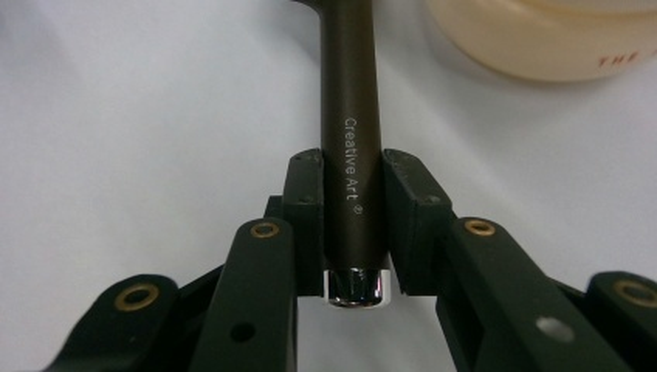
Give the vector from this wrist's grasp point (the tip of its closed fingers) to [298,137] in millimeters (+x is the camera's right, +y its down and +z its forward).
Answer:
(-21, -26, 22)

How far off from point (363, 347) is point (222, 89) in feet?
0.381

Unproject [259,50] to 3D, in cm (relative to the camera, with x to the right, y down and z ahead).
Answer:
(-3.0, -6.0, 14.8)

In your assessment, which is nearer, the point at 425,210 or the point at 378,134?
the point at 425,210

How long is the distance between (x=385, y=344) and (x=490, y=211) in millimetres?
58

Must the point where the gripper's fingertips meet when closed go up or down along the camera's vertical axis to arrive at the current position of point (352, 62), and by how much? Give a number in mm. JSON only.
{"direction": "up", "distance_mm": 42}

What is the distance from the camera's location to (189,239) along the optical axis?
128 millimetres

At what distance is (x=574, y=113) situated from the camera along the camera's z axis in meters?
0.124

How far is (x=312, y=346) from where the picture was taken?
11.2cm

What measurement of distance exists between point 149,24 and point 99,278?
4.62 inches

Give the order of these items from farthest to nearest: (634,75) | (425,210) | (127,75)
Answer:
1. (127,75)
2. (634,75)
3. (425,210)

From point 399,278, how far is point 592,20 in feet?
0.308

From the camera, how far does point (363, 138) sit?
8.9 cm

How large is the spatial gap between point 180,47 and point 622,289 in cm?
17.3

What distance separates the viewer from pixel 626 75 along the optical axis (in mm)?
125

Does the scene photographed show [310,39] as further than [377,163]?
Yes

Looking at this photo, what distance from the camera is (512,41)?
0.364 feet

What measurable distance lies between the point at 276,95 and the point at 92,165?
0.276 feet

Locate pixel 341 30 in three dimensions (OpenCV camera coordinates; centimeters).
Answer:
(0.4, -4.7, 10.2)

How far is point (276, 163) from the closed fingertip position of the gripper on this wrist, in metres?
0.038

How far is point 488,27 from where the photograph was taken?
0.112 meters

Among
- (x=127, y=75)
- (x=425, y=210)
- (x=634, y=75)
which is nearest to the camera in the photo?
(x=425, y=210)

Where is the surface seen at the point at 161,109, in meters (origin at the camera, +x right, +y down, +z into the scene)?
(-0.072, -0.033, 0.146)

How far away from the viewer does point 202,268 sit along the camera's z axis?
0.407 ft

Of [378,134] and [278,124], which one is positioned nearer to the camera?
[378,134]

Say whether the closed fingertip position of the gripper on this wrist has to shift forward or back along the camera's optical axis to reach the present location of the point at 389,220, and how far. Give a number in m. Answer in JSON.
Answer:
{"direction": "back", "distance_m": 0.027}

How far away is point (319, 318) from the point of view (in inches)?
4.50
